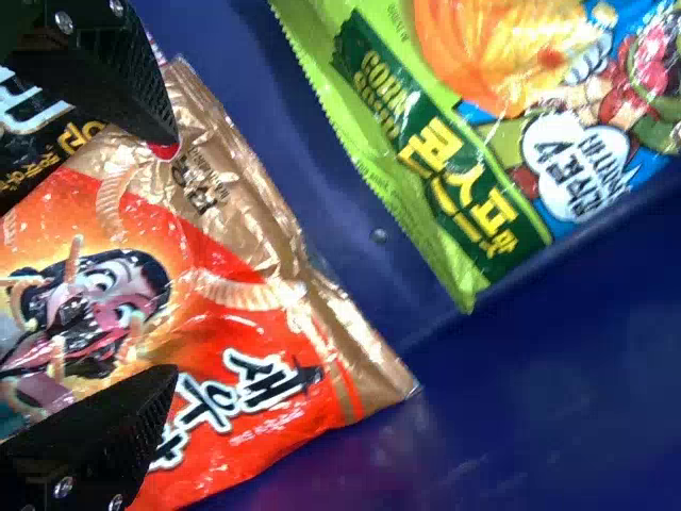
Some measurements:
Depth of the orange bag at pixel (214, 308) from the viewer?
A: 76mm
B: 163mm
B
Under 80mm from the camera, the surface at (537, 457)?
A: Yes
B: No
B
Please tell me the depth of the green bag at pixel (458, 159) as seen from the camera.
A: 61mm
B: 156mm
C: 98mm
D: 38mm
B
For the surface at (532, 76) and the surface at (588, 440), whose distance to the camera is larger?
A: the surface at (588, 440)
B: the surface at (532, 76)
B
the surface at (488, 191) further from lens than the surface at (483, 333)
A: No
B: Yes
A
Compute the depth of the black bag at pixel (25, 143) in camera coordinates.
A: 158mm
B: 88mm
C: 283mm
A
